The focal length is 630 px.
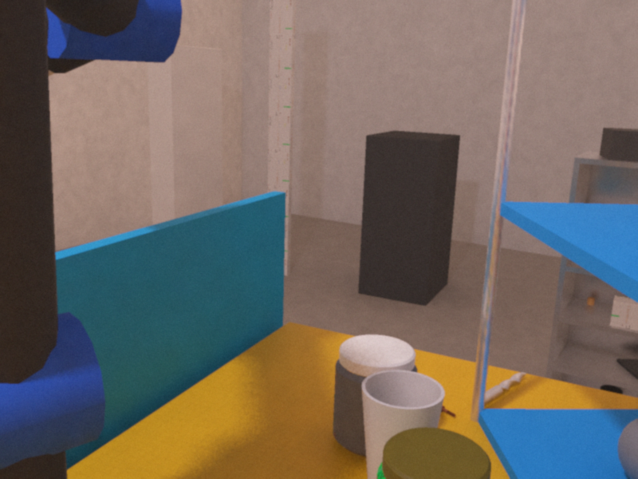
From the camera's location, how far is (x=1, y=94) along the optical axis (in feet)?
1.072

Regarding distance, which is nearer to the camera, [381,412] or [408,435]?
[408,435]

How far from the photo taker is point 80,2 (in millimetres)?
455

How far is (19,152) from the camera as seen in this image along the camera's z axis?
1.124 ft

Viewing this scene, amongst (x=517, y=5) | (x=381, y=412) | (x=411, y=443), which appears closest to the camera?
(x=411, y=443)

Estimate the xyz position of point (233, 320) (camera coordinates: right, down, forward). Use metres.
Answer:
(-0.117, 0.111, 0.867)

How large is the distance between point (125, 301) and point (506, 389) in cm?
46.3

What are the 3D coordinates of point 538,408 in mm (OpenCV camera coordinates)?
(258, 198, 746)

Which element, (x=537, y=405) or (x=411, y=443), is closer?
(x=411, y=443)

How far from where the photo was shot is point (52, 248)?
15.05 inches

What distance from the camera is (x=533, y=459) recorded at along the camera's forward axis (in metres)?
0.621

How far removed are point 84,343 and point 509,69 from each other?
460 millimetres

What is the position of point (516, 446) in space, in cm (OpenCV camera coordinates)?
(20.0, 21.0, 64.2)

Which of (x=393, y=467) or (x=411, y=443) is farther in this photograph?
(x=411, y=443)

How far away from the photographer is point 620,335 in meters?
2.085

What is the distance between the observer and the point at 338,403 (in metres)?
0.643

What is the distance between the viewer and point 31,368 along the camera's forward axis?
0.384m

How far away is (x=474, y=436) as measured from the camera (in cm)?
68.2

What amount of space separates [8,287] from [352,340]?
1.248ft

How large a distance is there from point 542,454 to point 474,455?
0.244 meters

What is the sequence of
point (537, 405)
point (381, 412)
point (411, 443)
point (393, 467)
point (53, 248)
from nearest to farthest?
point (53, 248) → point (393, 467) → point (411, 443) → point (381, 412) → point (537, 405)

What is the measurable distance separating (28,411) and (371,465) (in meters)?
0.309

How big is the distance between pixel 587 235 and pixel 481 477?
22.5 cm
